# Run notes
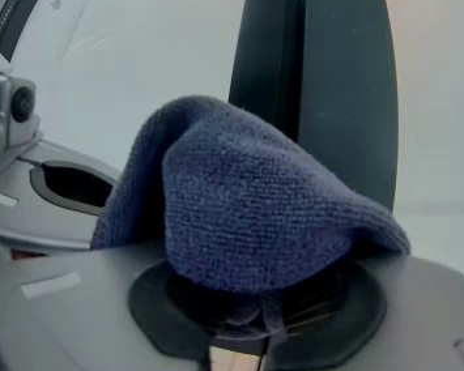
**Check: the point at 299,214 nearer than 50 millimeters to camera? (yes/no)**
No

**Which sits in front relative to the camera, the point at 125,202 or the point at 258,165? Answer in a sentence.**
It's the point at 258,165.

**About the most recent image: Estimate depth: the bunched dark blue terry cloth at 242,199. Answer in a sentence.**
The depth is 65 millimeters.

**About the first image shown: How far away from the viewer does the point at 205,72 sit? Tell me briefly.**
Somewhere near 215 millimeters.

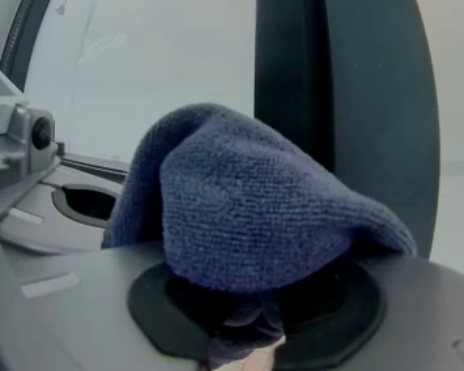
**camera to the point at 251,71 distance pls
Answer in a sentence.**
The point at 251,71 sits about 192 millimeters away.

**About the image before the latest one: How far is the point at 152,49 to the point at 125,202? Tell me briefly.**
About 253 millimeters, straight-line.

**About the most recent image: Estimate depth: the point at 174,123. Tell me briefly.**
76 millimeters from the camera.

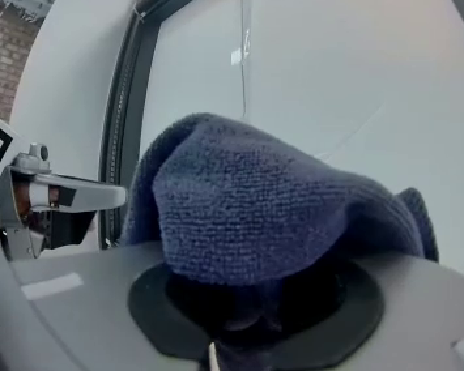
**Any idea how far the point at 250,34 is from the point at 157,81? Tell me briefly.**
Best guess: 346 millimeters.

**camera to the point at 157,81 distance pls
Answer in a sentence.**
It's about 546 millimeters away.

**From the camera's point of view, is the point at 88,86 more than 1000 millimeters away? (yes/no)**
No

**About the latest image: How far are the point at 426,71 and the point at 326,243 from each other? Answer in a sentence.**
I'd say 297 millimeters.

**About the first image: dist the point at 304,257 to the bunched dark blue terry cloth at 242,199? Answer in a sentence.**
I'd say 30 millimeters.

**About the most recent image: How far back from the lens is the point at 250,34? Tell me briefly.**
About 332 millimeters from the camera.

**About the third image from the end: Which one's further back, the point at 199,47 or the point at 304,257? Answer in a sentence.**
That would be the point at 199,47.

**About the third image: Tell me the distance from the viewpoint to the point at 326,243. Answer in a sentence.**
It's 68 millimeters away.

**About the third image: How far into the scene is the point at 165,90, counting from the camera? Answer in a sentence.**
The point at 165,90 sits about 517 millimeters away.

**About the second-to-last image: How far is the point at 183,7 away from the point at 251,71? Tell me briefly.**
Best guess: 155 millimeters.

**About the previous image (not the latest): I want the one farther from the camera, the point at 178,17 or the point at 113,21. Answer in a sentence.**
The point at 113,21 is farther.

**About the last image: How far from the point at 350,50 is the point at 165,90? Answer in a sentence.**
It's about 488 millimeters.

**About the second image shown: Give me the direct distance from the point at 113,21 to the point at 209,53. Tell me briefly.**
roughly 243 millimeters

